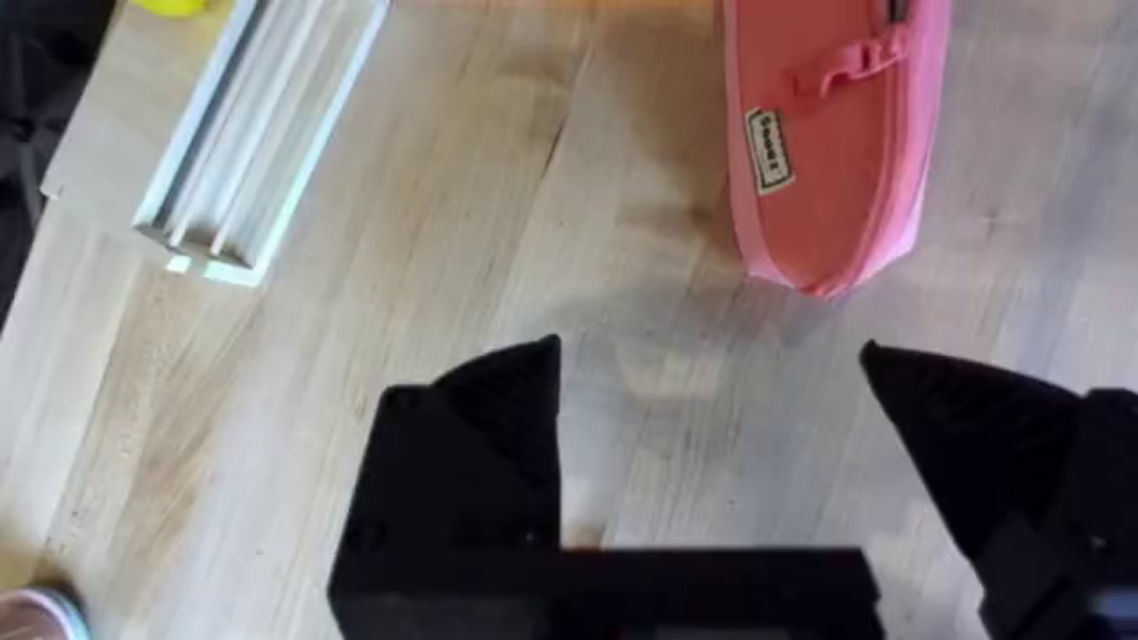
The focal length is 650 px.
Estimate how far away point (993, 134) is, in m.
0.30
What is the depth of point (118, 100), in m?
0.35
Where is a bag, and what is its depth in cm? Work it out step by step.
Pixel: (827, 144)
Endpoints: (728, 149), (930, 149)
Size in pixels = 930 - 728 = 202 px
True size ≈ 8.1 cm
Distance = focal length · true size / size in pixels = 650 · 8.1 / 202 = 26.1 cm
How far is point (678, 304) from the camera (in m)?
0.32
